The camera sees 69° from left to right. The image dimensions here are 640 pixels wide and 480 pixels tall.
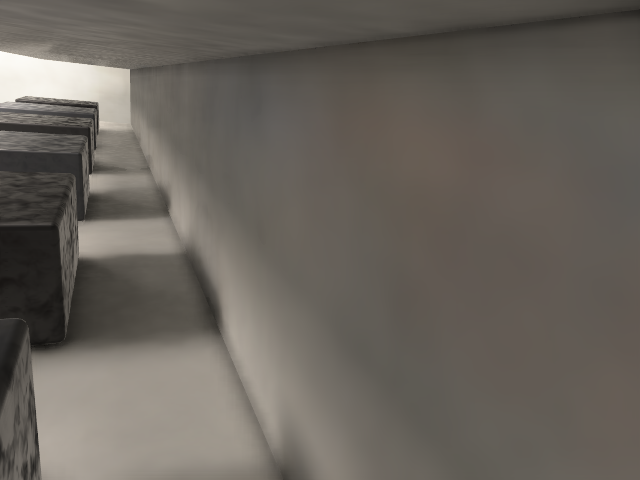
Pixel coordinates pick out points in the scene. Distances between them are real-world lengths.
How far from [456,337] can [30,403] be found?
1.429ft

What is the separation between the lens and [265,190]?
63.2cm

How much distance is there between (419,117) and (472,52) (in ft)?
0.187

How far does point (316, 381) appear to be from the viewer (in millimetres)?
486

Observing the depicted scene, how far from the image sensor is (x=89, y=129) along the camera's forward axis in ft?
6.946

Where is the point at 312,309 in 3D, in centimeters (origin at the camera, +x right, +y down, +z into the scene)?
(-0.8, 7.3, 49.1)

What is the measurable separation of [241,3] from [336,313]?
0.895 feet

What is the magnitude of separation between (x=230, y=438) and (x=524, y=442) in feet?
1.641

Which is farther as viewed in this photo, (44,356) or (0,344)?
(44,356)

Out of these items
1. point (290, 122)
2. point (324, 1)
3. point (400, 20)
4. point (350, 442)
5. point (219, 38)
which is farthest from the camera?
point (290, 122)

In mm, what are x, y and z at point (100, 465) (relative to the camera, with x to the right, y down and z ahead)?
(-272, 280, 581)

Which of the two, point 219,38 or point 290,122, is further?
point 290,122

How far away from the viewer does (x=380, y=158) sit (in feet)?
1.182

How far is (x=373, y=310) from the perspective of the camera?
1.232ft

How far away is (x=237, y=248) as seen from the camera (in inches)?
30.76

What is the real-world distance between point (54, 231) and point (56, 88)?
16.357 feet

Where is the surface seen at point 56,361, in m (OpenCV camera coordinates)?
(-0.437, 0.201, 0.777)

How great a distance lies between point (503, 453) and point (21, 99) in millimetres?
3888

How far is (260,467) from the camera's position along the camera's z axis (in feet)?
1.987

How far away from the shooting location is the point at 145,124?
2729mm

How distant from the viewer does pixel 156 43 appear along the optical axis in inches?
25.84

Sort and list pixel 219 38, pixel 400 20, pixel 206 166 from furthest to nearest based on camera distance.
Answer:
pixel 206 166, pixel 219 38, pixel 400 20

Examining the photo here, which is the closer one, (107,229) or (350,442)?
(350,442)
